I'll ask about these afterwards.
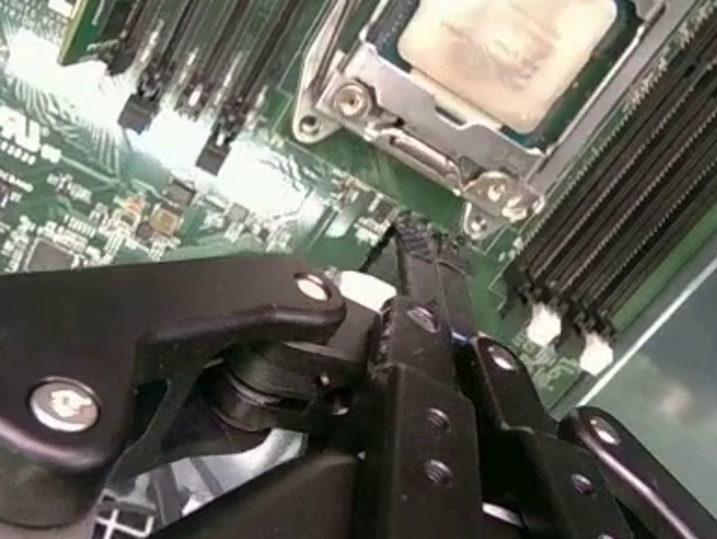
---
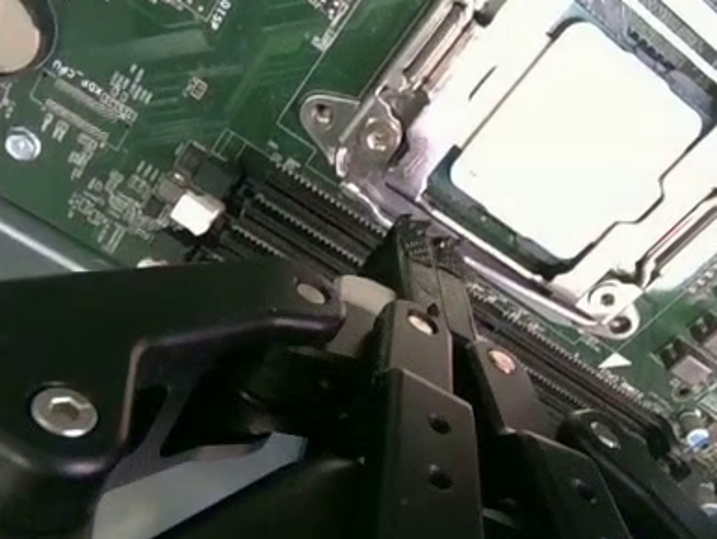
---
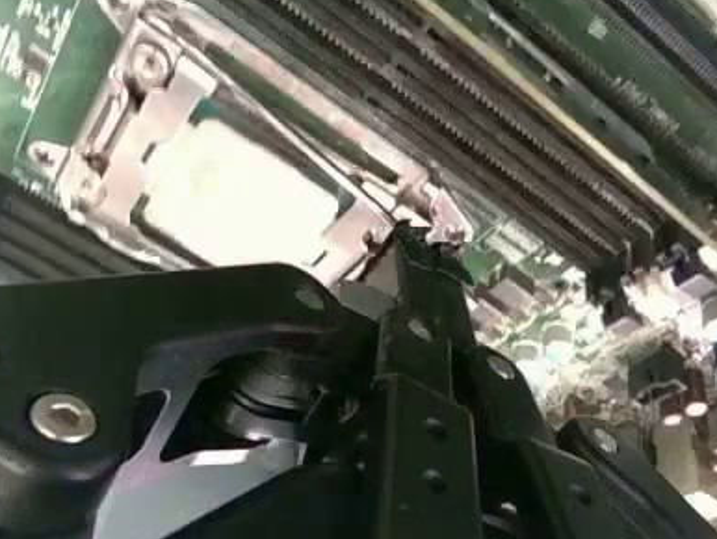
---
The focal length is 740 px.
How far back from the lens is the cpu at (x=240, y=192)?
Looks like 181 millimetres.

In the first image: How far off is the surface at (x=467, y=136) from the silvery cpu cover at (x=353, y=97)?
I'd say 31 millimetres.

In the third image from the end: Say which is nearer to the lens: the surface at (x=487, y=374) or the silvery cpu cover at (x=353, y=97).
The surface at (x=487, y=374), it seems.

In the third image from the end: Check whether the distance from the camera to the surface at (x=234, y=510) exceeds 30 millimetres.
Yep

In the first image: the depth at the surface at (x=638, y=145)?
202 millimetres from the camera.

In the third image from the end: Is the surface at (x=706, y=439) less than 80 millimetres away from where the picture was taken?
Nope

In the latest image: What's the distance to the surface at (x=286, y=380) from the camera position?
Its depth is about 111 millimetres.

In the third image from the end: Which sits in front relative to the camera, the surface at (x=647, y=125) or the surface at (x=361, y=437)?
The surface at (x=361, y=437) is closest.

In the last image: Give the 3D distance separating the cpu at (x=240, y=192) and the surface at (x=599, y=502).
About 120 millimetres apart.

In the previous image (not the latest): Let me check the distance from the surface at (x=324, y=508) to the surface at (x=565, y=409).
Best guess: 139 millimetres.

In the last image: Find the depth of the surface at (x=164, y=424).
Somewhere near 95 millimetres.

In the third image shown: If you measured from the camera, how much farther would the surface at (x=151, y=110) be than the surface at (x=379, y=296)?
36 millimetres, approximately.

